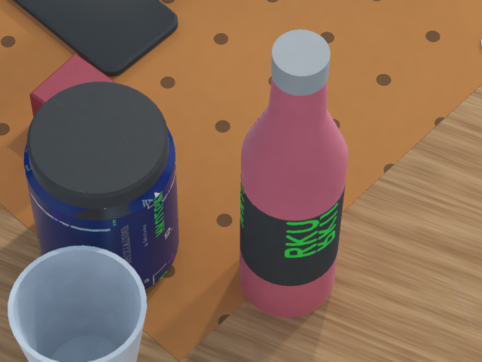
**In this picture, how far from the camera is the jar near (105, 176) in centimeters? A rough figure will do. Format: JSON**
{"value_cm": 94}

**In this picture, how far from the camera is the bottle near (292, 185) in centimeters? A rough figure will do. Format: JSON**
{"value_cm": 90}

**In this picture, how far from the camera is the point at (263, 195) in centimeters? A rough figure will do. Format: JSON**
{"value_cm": 92}

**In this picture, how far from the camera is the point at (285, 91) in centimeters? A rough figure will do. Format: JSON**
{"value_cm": 85}

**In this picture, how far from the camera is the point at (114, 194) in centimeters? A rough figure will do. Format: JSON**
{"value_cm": 93}

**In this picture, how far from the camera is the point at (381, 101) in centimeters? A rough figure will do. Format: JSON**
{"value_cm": 112}

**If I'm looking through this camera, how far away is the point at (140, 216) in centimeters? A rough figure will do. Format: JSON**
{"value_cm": 96}

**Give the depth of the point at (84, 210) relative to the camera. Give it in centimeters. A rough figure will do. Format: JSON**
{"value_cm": 94}

